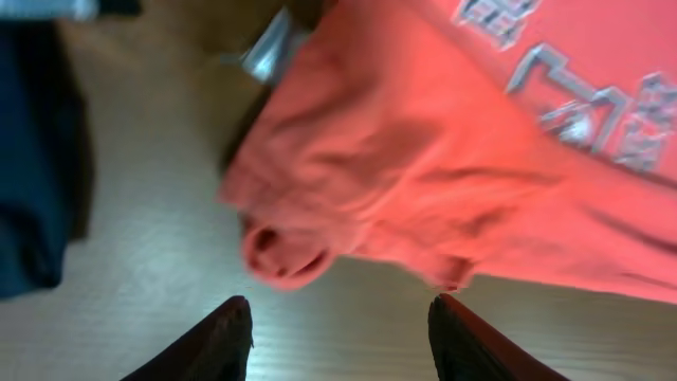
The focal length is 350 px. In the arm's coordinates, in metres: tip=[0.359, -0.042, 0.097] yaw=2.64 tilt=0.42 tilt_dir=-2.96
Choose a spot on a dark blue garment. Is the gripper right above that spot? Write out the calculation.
Dark blue garment: at (40, 104)
Where the gripper would land: (281, 223)
Gap right in the picture ≈ -0.094 m
Gap up in the picture ≈ 0.058 m
Picture right, in the arm's axes = (cos(yaw), sin(yaw)) = (cos(2.64), sin(2.64)) = (-0.877, 0.481)
Picture up, in the arm's axes = (-sin(yaw), cos(yaw)) = (-0.481, -0.877)
Move = gap right × picture right + gap up × picture up = -0.094 × (-0.877, 0.481) + 0.058 × (-0.481, -0.877) = (0.055, -0.096) m
Goal = tip + move = (0.359, -0.042) + (0.055, -0.096) = (0.414, -0.138) m
Distance to move = √(0.055² + (-0.096)²) = 0.111 m
Lined up (within 0.02 m)? 0.111 ≥ 0.02, so no
